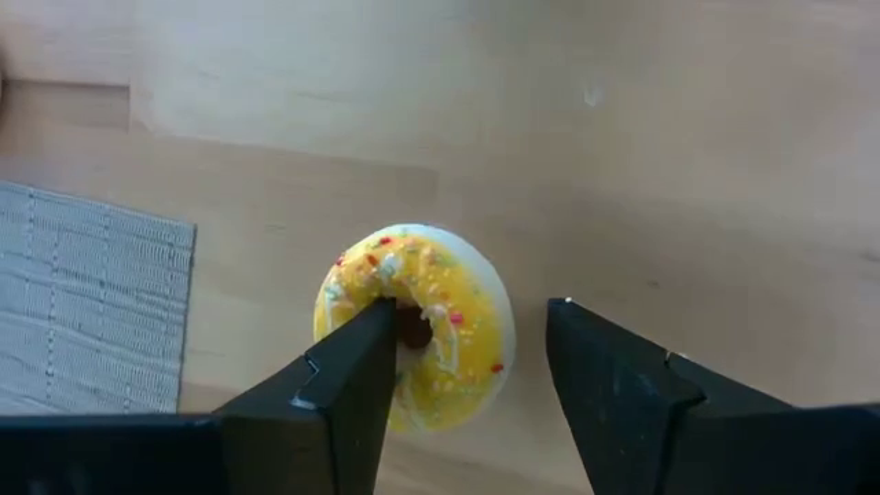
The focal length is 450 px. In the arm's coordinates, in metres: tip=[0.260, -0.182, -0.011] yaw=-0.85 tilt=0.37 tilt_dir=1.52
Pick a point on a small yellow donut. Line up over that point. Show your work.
Small yellow donut: pixel (413, 323)
Spot straight below the gripper: (482, 324)
Gap right in the picture ~ -0.014 m
Gap up in the picture ~ 0.003 m
Picture right, in the arm's axes = (cos(yaw), sin(yaw)) = (cos(-0.85), sin(-0.85)) = (0.660, -0.751)
Picture up, in the arm's axes = (-sin(yaw), cos(yaw)) = (0.751, 0.660)
Move = gap right * picture right + gap up * picture up = -0.014 * (0.660, -0.751) + 0.003 * (0.751, 0.660) = (-0.007, 0.012) m
New position = tip + move = (0.260, -0.182) + (-0.007, 0.012) = (0.253, -0.170) m
Distance to move = sqrt((-0.007)**2 + 0.012**2) = 0.014 m
Lined up before the move (within 0.02 m)? 0.014 < 0.02, so yes
